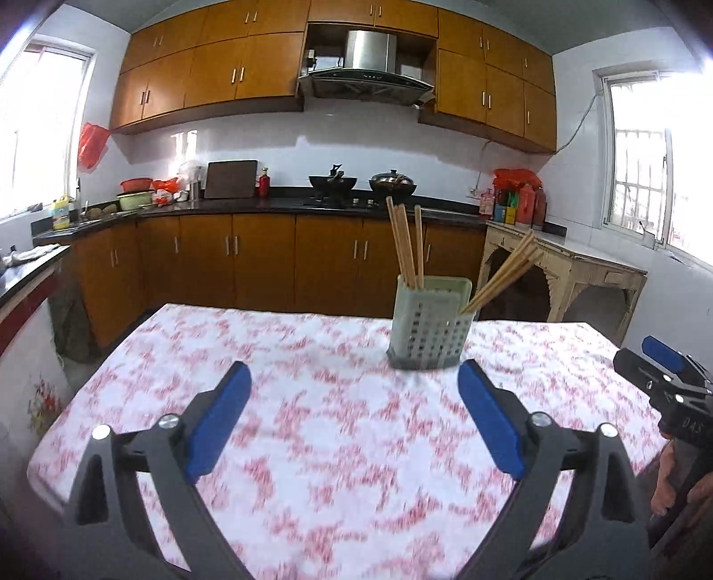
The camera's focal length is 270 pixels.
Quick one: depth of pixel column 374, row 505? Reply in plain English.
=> The scene depth at pixel column 374, row 505 is 21.2 cm.
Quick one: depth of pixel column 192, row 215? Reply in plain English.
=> The scene depth at pixel column 192, row 215 is 139.5 cm.
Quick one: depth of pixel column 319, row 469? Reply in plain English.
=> The scene depth at pixel column 319, row 469 is 25.1 cm.
